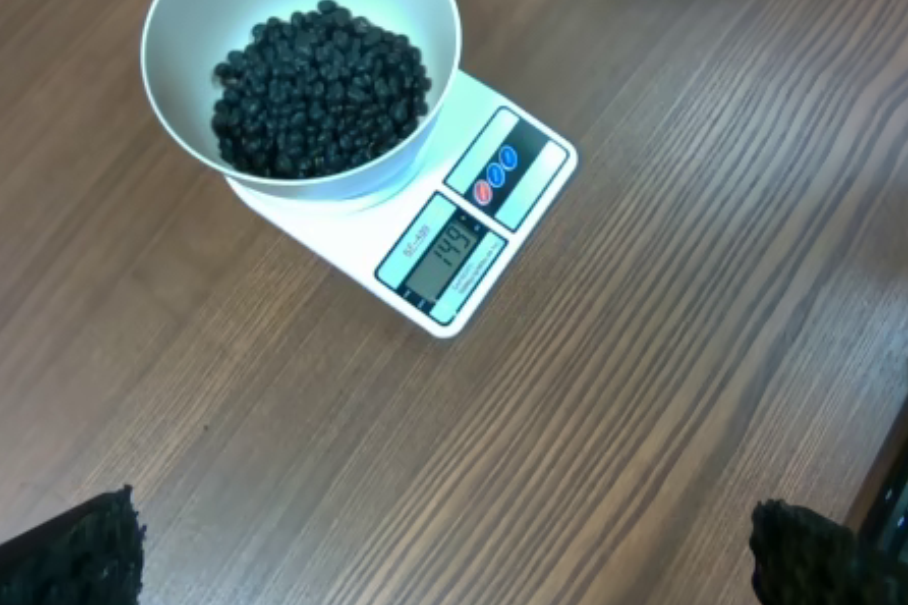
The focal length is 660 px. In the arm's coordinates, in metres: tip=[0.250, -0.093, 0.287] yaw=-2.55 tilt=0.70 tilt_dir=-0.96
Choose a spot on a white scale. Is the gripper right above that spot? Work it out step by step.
White scale: pixel (422, 239)
Where the gripper would land: (471, 482)
Offset right in the image ≈ -0.031 m
Offset up in the image ≈ 0.144 m
Image right, in the arm's axes = (cos(yaw), sin(yaw)) = (cos(-2.55), sin(-2.55)) = (-0.830, -0.558)
Image up, in the arm's axes = (-sin(yaw), cos(yaw)) = (0.558, -0.830)
Move = offset right * image right + offset up * image up = -0.031 * (-0.830, -0.558) + 0.144 * (0.558, -0.830) = (0.106, -0.102) m
New position = tip + move = (0.250, -0.093) + (0.106, -0.102) = (0.356, -0.195) m
Distance to move = sqrt(0.106^2 + (-0.102)^2) = 0.147 m
Lined up (within 0.02 m)? 0.147 >= 0.02, so no
